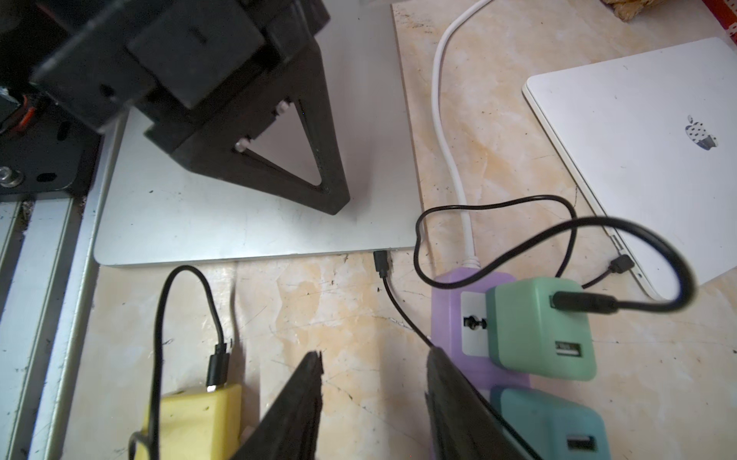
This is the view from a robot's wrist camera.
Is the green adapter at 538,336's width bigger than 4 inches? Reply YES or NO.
NO
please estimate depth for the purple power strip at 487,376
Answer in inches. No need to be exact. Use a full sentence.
In this image, the depth of the purple power strip at 487,376 is roughly 6 inches.
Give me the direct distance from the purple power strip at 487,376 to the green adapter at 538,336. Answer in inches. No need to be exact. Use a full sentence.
The direct distance between the purple power strip at 487,376 and the green adapter at 538,336 works out to 2 inches.
